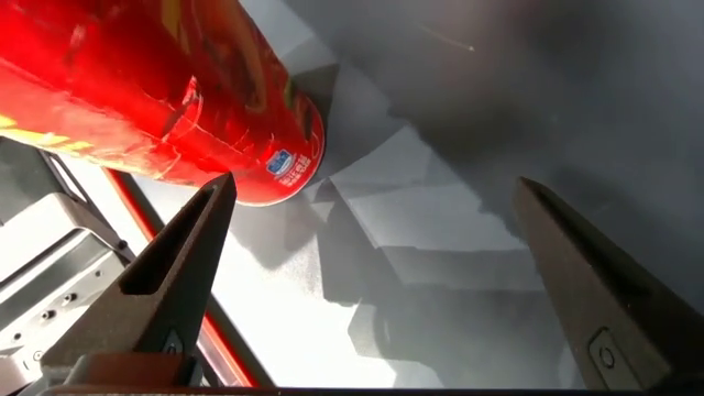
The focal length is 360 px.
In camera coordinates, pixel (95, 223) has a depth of 0.37 m.
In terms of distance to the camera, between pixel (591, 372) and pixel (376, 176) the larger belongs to pixel (376, 176).
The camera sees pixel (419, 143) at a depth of 0.19 m.
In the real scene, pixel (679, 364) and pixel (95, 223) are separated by 0.45 m, point to point.
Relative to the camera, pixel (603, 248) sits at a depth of 0.09 m.
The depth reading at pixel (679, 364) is 0.06 m.
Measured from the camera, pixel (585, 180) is 0.17 m away.
